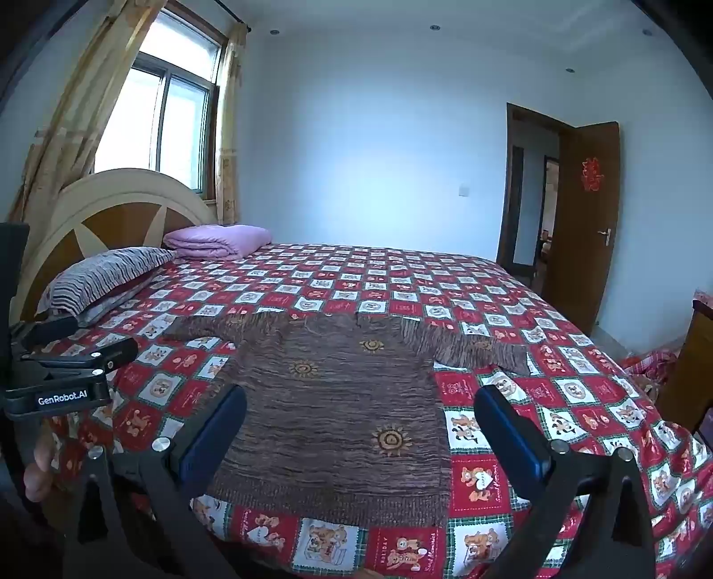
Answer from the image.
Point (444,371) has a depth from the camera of 0.51 metres.
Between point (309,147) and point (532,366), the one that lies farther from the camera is point (309,147).
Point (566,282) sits 2.21 metres from the camera.
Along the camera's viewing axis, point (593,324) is 1.76 metres out.
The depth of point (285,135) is 2.10 metres.
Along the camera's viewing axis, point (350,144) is 2.14 metres out.
